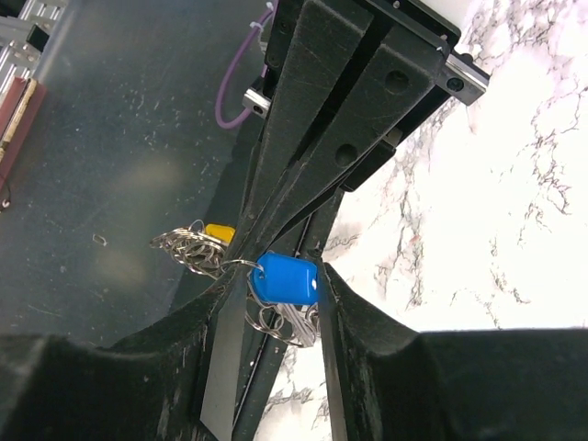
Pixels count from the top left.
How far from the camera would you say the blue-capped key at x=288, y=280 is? 16.6 centimetres
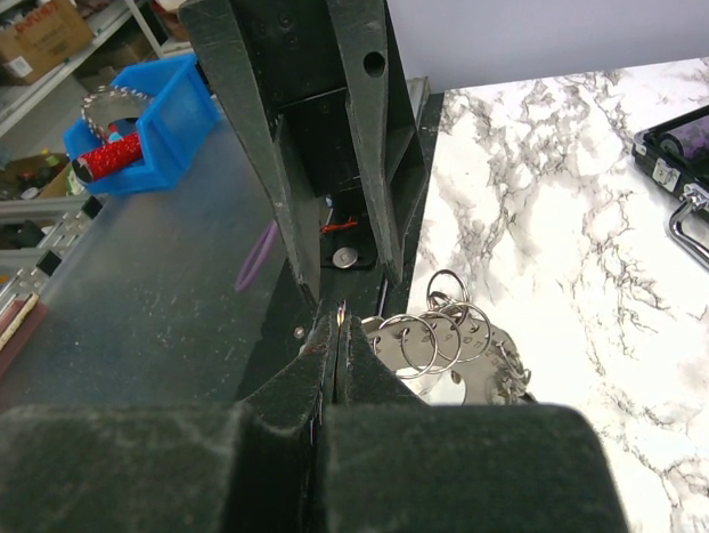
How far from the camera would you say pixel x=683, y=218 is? 40.8 centimetres
